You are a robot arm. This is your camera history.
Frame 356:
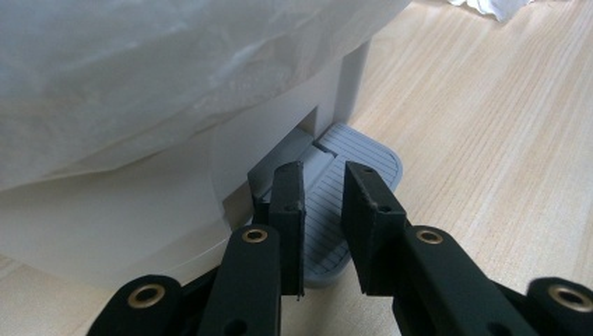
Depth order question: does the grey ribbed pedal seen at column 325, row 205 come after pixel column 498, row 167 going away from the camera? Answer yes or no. No
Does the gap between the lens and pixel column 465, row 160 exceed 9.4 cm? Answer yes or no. Yes
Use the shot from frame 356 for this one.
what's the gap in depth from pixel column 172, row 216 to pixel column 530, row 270 ~4 cm
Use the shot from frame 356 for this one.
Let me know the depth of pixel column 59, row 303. ~11 cm
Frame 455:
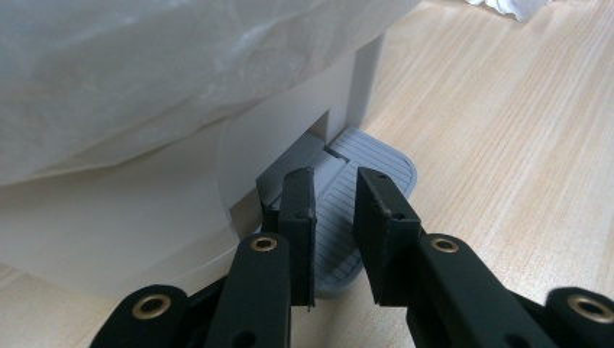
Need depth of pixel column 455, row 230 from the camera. ~12 cm
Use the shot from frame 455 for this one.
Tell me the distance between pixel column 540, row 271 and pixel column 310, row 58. ~11 cm
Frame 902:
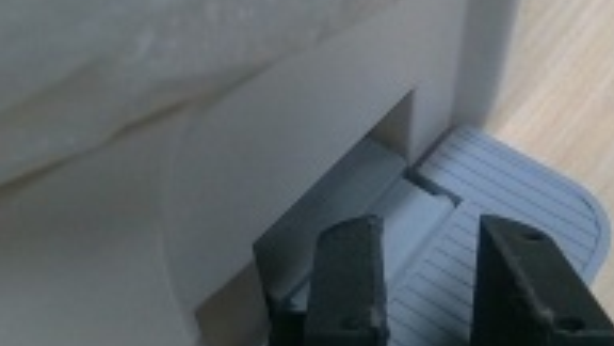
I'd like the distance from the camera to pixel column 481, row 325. ~9 cm
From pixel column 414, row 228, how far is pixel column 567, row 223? ~3 cm
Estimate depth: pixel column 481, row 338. ~9 cm
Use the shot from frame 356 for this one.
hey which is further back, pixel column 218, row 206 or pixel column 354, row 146 Pixel column 354, row 146
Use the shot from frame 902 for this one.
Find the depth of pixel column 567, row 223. ~12 cm
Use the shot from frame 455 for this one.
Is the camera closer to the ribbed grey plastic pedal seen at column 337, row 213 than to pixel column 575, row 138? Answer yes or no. Yes
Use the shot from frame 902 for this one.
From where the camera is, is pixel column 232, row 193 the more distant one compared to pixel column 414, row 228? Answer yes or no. No
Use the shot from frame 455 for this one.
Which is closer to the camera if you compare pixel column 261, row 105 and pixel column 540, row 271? Pixel column 261, row 105
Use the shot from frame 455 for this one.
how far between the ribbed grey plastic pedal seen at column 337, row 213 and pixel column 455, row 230 ~5 cm
